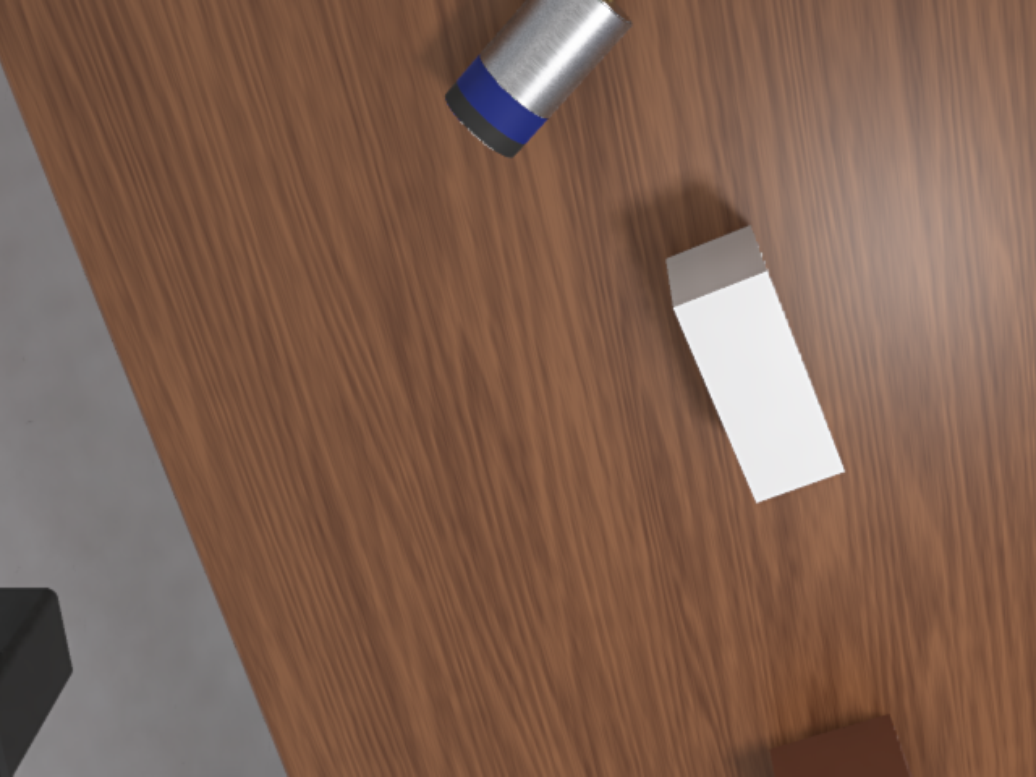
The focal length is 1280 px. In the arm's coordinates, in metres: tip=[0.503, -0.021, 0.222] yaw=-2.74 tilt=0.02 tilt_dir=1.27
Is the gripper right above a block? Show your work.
Block: pixel (751, 365)
Where the gripper would land: (586, 74)
Error right in the image ~ 0.047 m
Error up in the image ~ -0.078 m
Image right, in the arm's axes = (cos(yaw), sin(yaw)) = (cos(-2.74), sin(-2.74)) = (-0.920, -0.391)
Image up, in the arm's axes = (-sin(yaw), cos(yaw)) = (0.391, -0.920)
Move = error right * image right + error up * image up = 0.047 * (-0.920, -0.391) + (-0.078) * (0.391, -0.920) = (-0.074, 0.053) m
Target = tip + move = (0.503, -0.021) + (-0.074, 0.053) = (0.429, 0.032) m
Distance to move = sqrt((-0.074)**2 + 0.053**2) = 0.091 m
Lined up (within 0.02 m)? 0.091 >= 0.02, so no
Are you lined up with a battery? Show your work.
Battery: pixel (533, 68)
Where the gripper would land: (586, 74)
Error right in the image ~ -0.014 m
Error up in the image ~ 0.004 m
Image right, in the arm's axes = (cos(yaw), sin(yaw)) = (cos(-2.74), sin(-2.74)) = (-0.920, -0.391)
Image up, in the arm's axes = (-sin(yaw), cos(yaw)) = (0.391, -0.920)
Move = error right * image right + error up * image up = -0.014 * (-0.920, -0.391) + 0.004 * (0.391, -0.920) = (0.014, 0.002) m
Target = tip + move = (0.503, -0.021) + (0.014, 0.002) = (0.517, -0.019) m
Distance to move = sqrt(0.014**2 + 0.002**2) = 0.014 m
Lined up (within 0.02 m)? 0.014 < 0.02, so yes
